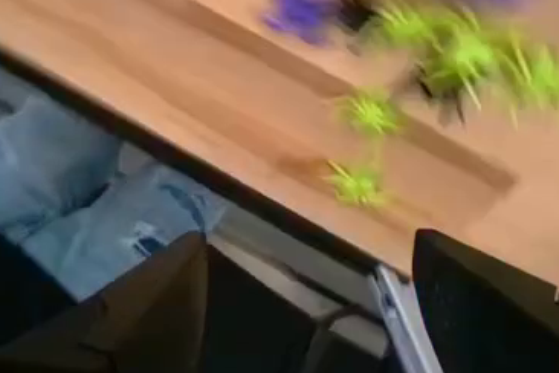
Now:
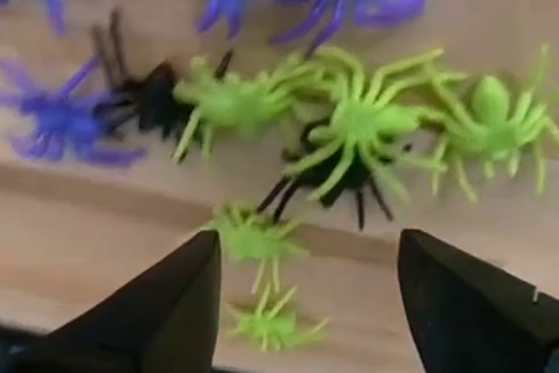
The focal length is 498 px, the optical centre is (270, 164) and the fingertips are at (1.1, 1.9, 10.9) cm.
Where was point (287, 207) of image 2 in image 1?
[401, 97]
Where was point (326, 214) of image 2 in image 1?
[425, 110]
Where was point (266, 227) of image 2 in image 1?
[384, 108]
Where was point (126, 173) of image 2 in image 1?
[312, 50]
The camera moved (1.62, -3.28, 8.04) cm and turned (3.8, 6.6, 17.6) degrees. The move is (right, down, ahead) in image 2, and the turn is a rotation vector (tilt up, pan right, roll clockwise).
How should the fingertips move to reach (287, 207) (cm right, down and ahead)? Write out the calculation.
Match in image 1: (401, 97)
Lens distortion: small
Corrected for the turn = (401, 97) rotated by (-3.8, -6.6, -17.6) degrees = (321, 104)
Disparity in y = 104 - 207 = -103 px
Pixels from centre = 104 - 164 = -60 px
Depth = (focal length * move down - pixels from centre * move ahead) / disparity = (498 * (-3.28) - (-60) * 8.04) / (-103) = (-1633.44 - (-482.4)) / (-103) = -1151.04 / (-103) = 11.2 cm
Right of the camera = (x - centre x) * depth / focal length = (287 - 270) * 11.2 / 498 = 0.4 cm
Down from the camera = (y - centre y) * depth / focal length = (207 - 164) * 11.2 / 498 = 1.0 cm
Offset = (right, down, depth) - fingertips = (0.4, 1.0, 11.2) - (1.1, 1.9, 10.9) = (-0.7, -0.9, 0.3) cm
Is that point where the fingertips would close? maybe
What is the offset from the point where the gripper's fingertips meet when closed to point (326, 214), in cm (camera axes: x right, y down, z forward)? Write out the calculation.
Match in image 1: (425, 110)
Lens distortion: small
Corrected for the turn = (425, 110) rotated by (-3.8, -6.6, -17.6) degrees = (346, 110)
Disparity in y = 110 - 214 = -104 px
Pixels from centre = 110 - 164 = -54 px
Depth = (focal length * move down - pixels from centre * move ahead) / disparity = (498 * (-3.28) - (-54) * 8.04) / (-104) = (-1633.44 - (-434.16)) / (-104) = -1199.28 / (-104) = 11.5 cm
Right of the camera = (x - centre x) * depth / focal length = (326 - 270) * 11.5 / 498 = 1.3 cm
Down from the camera = (y - centre y) * depth / focal length = (214 - 164) * 11.5 / 498 = 1.2 cm
Offset = (right, down, depth) - fingertips = (1.3, 1.2, 11.5) - (1.1, 1.9, 10.9) = (0.2, -0.7, 0.6) cm
Is that point where the fingertips would close? maybe
